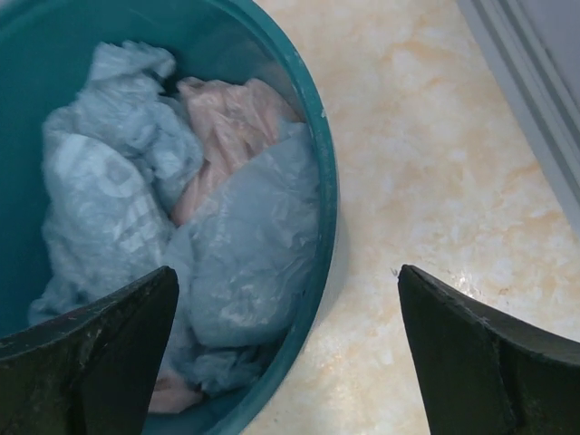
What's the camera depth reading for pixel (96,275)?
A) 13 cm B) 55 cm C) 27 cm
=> C
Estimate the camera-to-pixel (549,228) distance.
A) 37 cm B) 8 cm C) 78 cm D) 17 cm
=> A
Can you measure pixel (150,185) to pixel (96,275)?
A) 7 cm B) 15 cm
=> A
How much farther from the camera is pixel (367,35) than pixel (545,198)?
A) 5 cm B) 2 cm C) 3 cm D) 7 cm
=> D
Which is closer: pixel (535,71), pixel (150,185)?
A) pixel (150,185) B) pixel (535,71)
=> A
